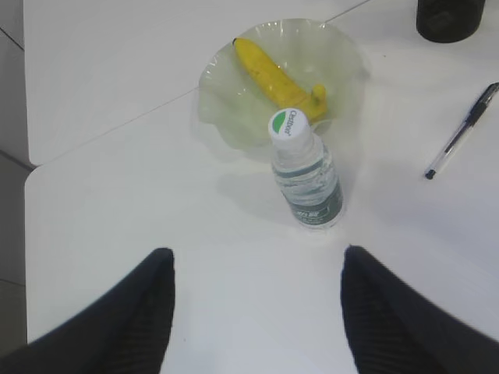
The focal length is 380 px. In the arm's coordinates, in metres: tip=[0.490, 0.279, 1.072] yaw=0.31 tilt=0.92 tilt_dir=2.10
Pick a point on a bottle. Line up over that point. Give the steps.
Bottle: at (307, 179)
Where the gripper would land: (339, 359)
Gap right in the image ≈ -0.002 m
Gap up in the image ≈ 0.134 m
Image right, in the arm's axes = (cos(yaw), sin(yaw)) = (cos(0.31), sin(0.31)) = (0.952, 0.305)
Image up, in the arm's axes = (-sin(yaw), cos(yaw)) = (-0.305, 0.952)
Move = gap right * image right + gap up * image up = -0.002 * (0.952, 0.305) + 0.134 * (-0.305, 0.952) = (-0.043, 0.127) m
Goal = tip + move = (0.490, 0.279) + (-0.043, 0.127) = (0.447, 0.406) m
Distance to move = sqrt((-0.043)^2 + 0.127^2) = 0.134 m
Lined up to begin with (within 0.02 m)? 0.134 >= 0.02, so no
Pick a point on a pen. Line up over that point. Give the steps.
Pen: at (480, 105)
Where the gripper would land: (339, 359)
Gap right in the image ≈ 0.192 m
Gap up in the image ≈ 0.264 m
Image right, in the arm's axes = (cos(yaw), sin(yaw)) = (cos(0.31), sin(0.31)) = (0.952, 0.305)
Image up, in the arm's axes = (-sin(yaw), cos(yaw)) = (-0.305, 0.952)
Move = gap right * image right + gap up * image up = 0.192 * (0.952, 0.305) + 0.264 * (-0.305, 0.952) = (0.102, 0.310) m
Goal = tip + move = (0.490, 0.279) + (0.102, 0.310) = (0.592, 0.589) m
Distance to move = sqrt(0.102^2 + 0.310^2) = 0.326 m
Lined up to begin with (within 0.02 m)? 0.326 >= 0.02, so no
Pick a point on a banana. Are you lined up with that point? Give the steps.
Banana: at (273, 81)
Where the gripper would land: (339, 359)
Gap right in the image ≈ -0.046 m
Gap up in the image ≈ 0.331 m
Image right, in the arm's axes = (cos(yaw), sin(yaw)) = (cos(0.31), sin(0.31)) = (0.952, 0.305)
Image up, in the arm's axes = (-sin(yaw), cos(yaw)) = (-0.305, 0.952)
Move = gap right * image right + gap up * image up = -0.046 * (0.952, 0.305) + 0.331 * (-0.305, 0.952) = (-0.145, 0.301) m
Goal = tip + move = (0.490, 0.279) + (-0.145, 0.301) = (0.345, 0.580) m
Distance to move = sqrt((-0.145)^2 + 0.301^2) = 0.334 m
Lined up (within 0.02 m)? 0.334 >= 0.02, so no
